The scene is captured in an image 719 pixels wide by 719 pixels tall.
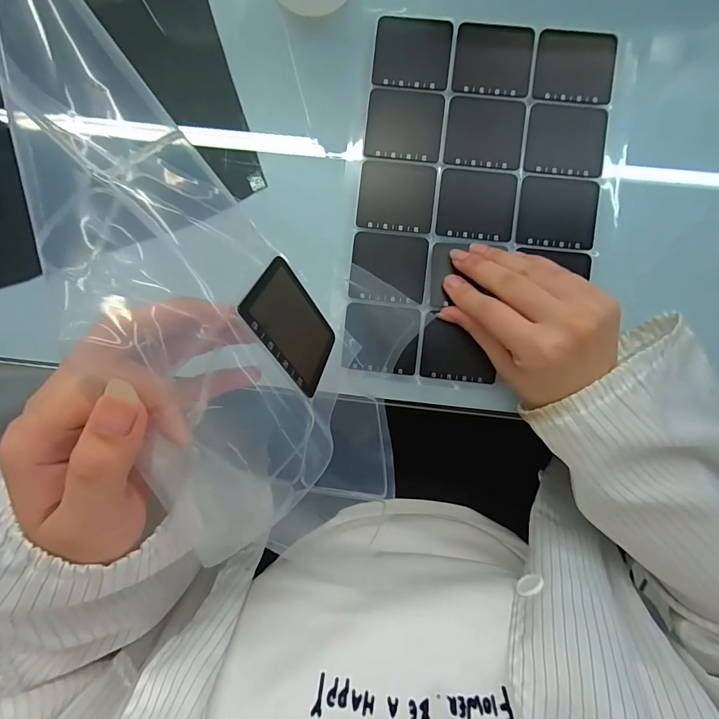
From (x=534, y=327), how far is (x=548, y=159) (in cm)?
14.6

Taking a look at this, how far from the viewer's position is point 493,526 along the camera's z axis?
36.2 cm

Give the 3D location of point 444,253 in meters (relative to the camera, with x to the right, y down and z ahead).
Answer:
(0.063, -0.078, 0.289)

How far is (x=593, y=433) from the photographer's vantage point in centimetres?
23.2

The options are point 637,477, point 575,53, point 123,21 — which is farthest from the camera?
point 123,21

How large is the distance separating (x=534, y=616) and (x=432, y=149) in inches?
12.27

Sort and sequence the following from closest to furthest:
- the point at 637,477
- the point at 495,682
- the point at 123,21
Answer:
the point at 495,682 → the point at 637,477 → the point at 123,21

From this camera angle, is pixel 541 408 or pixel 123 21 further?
pixel 123 21

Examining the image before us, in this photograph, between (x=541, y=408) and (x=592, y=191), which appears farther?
(x=592, y=191)

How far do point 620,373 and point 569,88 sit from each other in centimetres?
21.1

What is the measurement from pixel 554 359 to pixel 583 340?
0.064 feet

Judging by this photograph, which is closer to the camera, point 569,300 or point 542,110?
point 569,300

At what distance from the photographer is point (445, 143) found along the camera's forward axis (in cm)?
28.9

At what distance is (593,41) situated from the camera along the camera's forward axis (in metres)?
0.283

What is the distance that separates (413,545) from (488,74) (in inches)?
14.37

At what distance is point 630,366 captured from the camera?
241mm

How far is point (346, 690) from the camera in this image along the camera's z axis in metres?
0.190

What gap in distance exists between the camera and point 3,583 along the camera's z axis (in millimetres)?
151

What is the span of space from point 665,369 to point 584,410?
6.6cm

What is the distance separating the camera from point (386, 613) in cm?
23.0

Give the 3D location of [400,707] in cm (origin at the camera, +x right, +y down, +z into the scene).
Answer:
(2.0, 16.8, 18.9)

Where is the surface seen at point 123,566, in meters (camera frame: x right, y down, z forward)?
(-0.098, 0.086, 0.163)

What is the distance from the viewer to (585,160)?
28.5 cm
